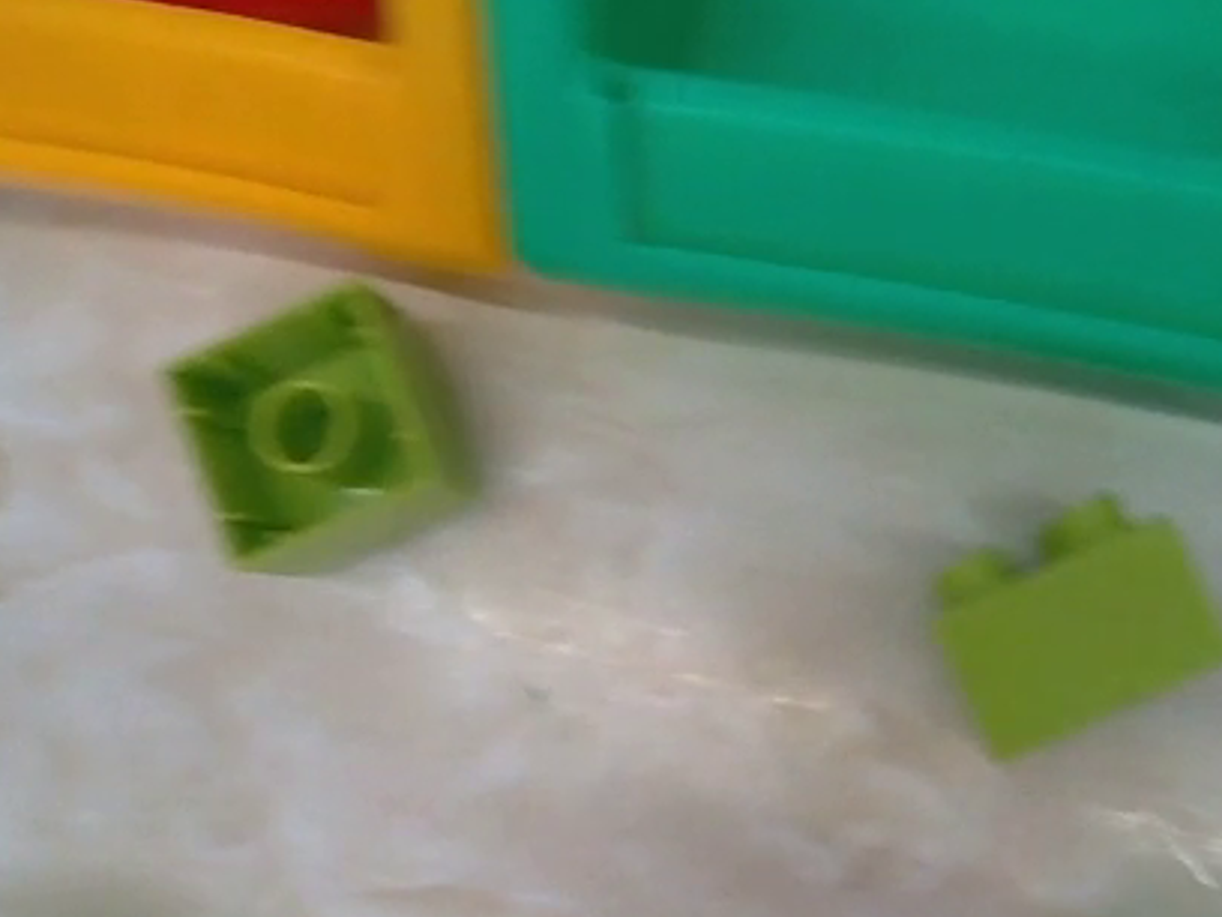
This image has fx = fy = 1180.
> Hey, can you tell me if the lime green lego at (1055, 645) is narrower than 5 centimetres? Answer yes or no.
Yes
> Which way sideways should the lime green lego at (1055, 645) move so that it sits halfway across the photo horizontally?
Left
